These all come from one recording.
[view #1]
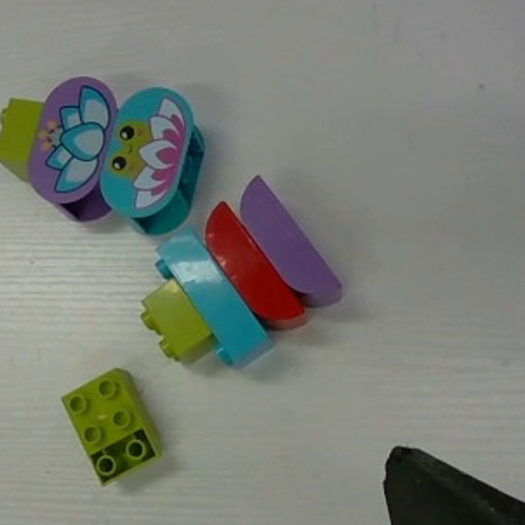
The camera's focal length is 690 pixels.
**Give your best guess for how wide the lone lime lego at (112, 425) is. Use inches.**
1.3 inches.

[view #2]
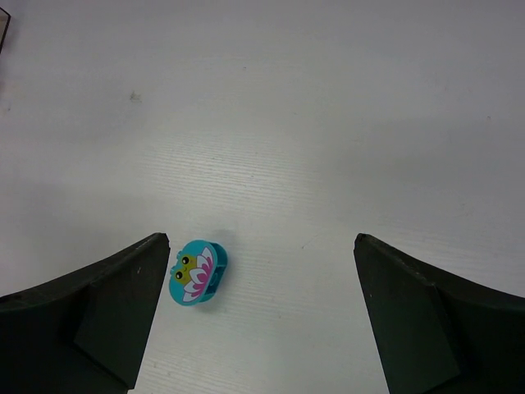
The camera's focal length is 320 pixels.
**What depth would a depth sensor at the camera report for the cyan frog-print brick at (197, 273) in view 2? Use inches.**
11.8 inches.

